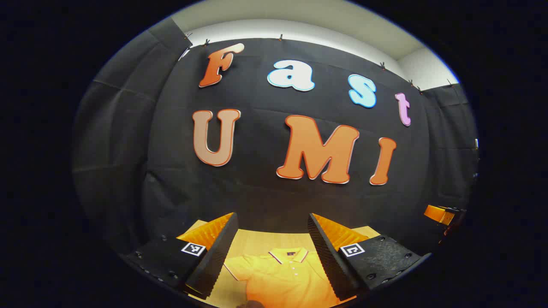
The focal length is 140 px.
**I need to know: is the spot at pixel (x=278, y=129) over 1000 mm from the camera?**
No

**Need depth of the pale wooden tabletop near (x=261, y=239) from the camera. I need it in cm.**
Its depth is about 58.1 cm.

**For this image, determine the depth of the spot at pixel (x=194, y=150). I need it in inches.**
Close to 24.6 in.

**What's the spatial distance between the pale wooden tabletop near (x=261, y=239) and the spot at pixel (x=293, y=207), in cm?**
roughly 25.8 cm

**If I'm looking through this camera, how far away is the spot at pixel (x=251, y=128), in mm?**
The camera is 600 mm from the spot at pixel (x=251, y=128).

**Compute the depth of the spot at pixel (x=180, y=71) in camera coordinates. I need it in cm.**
Estimated at 55.1 cm.

